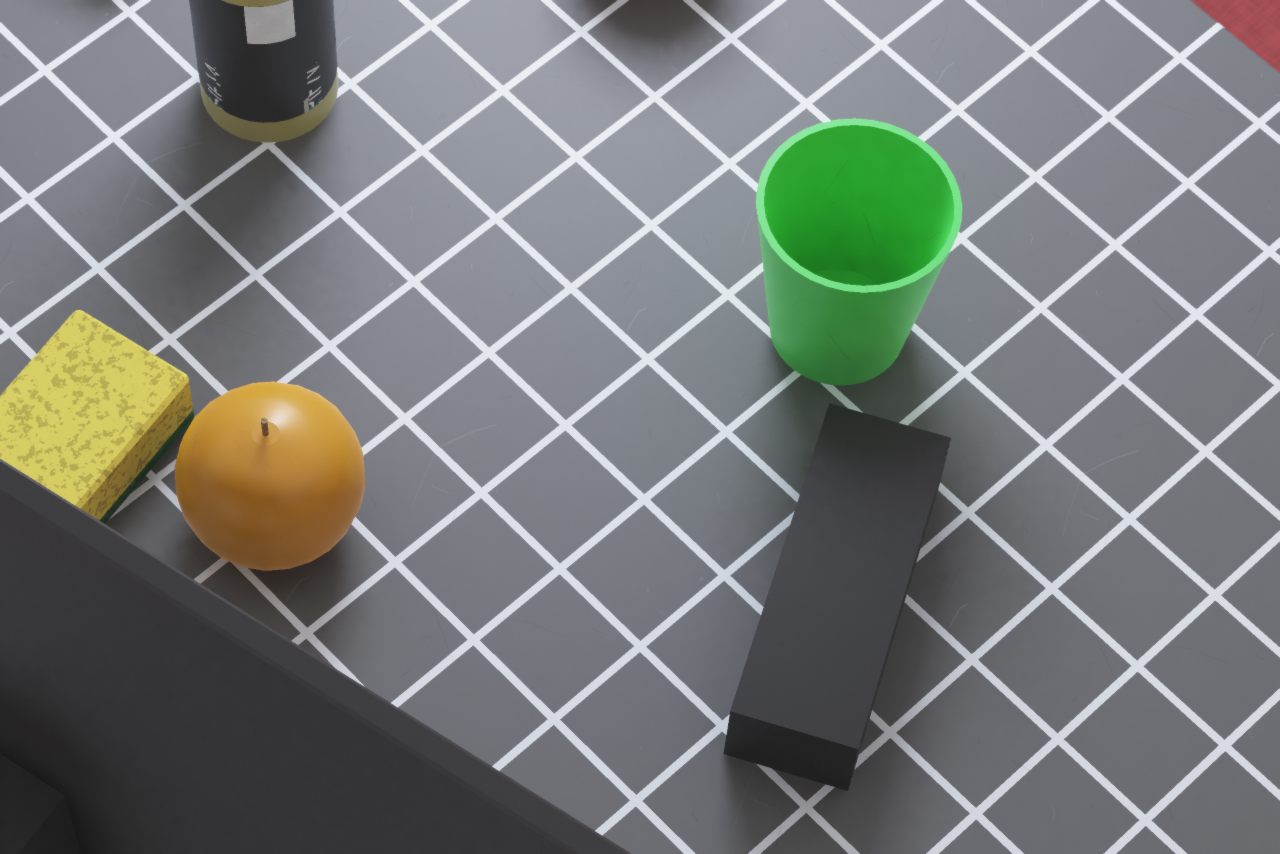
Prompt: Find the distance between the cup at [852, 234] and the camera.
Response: I'd estimate 1.40 metres.

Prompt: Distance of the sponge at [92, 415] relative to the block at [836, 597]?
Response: Approximately 0.30 metres.

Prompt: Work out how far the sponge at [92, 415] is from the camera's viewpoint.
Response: That's 1.34 metres.

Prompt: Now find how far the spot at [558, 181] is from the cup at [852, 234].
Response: Best guess: 0.13 metres.

